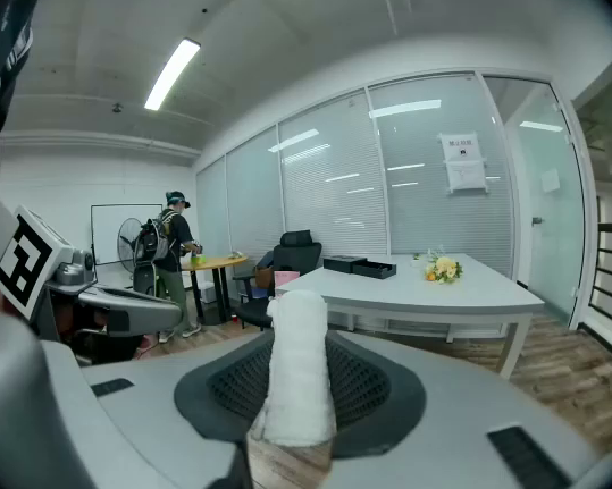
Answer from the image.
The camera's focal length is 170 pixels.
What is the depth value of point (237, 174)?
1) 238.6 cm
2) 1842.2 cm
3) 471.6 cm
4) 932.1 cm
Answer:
1
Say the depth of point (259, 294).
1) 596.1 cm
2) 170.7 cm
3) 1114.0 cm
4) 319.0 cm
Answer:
2
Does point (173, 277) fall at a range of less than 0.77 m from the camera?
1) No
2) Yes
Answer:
1
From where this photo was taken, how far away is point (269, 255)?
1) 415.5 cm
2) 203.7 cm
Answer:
2
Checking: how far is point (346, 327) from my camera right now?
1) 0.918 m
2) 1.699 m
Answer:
2
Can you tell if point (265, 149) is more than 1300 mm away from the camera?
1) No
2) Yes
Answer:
2
